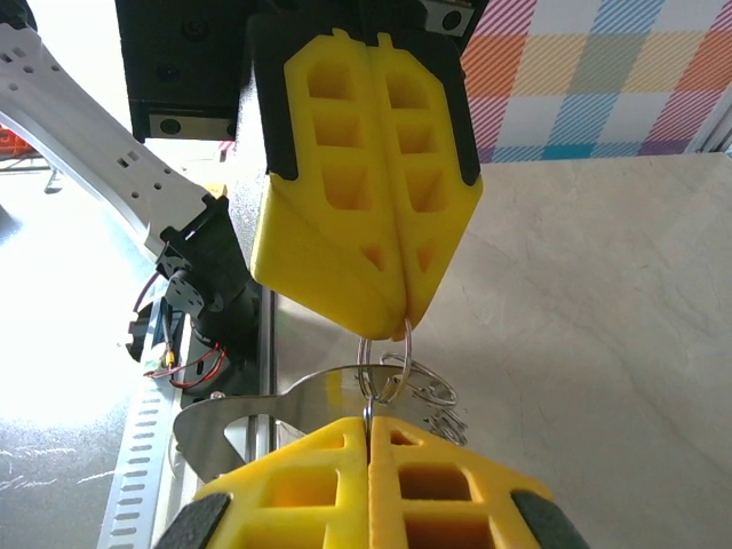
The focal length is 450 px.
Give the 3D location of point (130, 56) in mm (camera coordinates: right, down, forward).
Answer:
(-57, -54, 110)

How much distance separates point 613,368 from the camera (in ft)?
1.487

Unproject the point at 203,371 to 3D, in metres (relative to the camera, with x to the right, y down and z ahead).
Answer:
(-0.154, 0.093, 0.438)

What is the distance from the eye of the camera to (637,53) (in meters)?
0.631

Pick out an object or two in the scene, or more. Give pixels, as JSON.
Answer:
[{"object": "keyring", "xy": [391, 357]}]

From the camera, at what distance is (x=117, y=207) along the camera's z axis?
35.4 cm

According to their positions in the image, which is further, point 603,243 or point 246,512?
point 603,243

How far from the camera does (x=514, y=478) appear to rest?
0.217 ft

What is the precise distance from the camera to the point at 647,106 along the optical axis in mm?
702

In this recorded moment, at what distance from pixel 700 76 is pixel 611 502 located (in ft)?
2.136

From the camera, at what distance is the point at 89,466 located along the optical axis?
38.1cm

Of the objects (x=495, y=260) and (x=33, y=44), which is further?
(x=495, y=260)

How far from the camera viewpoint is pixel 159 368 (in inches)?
17.15

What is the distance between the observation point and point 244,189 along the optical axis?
11.0 centimetres

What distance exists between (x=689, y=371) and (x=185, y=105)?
0.524 m

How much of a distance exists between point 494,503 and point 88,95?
40.8 cm

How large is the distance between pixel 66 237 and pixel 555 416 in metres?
0.595

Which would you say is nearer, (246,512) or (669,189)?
(246,512)
